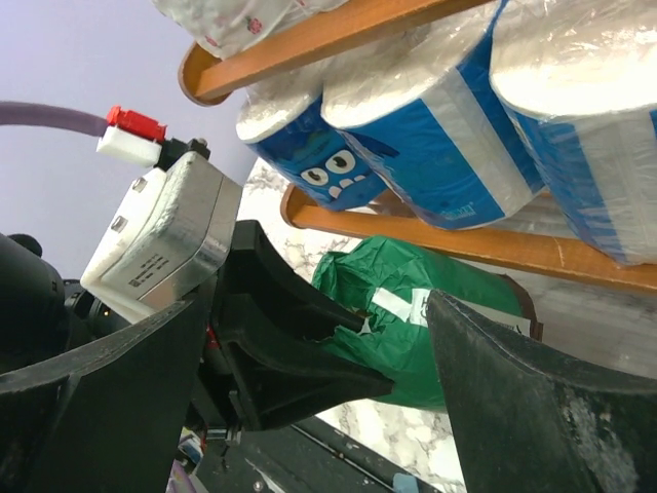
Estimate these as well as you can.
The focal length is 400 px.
Should the operator aim the camera further right or left to push the wooden board at pixel (548, 256) out of the frame sooner?
left
Which gripper side, right or left, should face the white paper towel roll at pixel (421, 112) for a sideways push, as the camera sees it?
right
